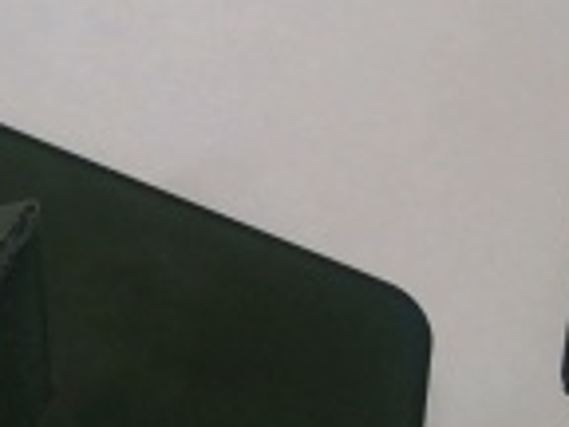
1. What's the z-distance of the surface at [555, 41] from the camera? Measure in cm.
~27.7 cm
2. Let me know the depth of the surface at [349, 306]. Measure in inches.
~7.2 in
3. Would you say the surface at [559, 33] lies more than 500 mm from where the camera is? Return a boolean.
false
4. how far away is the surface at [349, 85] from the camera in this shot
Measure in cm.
~23.1 cm
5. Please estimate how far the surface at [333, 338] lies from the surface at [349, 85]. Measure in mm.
~81 mm
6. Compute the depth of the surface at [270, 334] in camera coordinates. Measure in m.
~0.171 m
